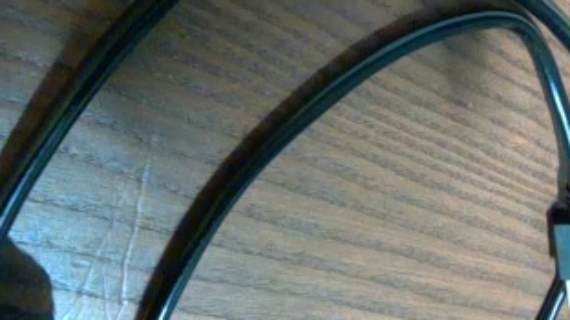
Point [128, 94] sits 0.093 m from the camera.
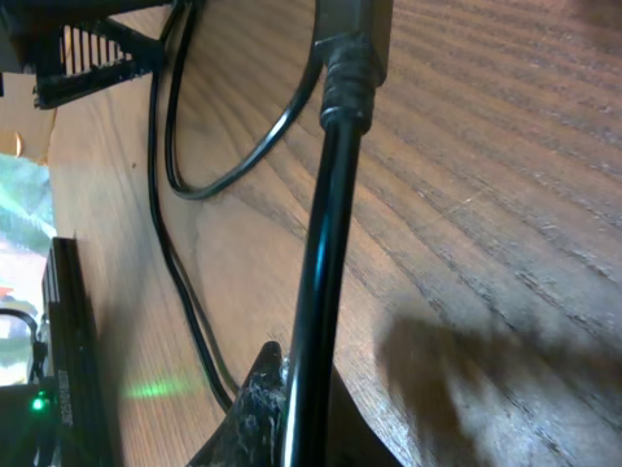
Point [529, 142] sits 0.086 m from the camera.
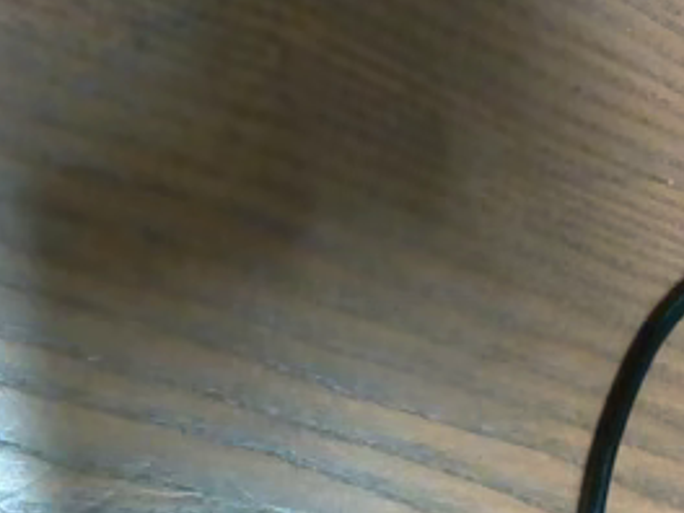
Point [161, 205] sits 0.145 m from the camera.
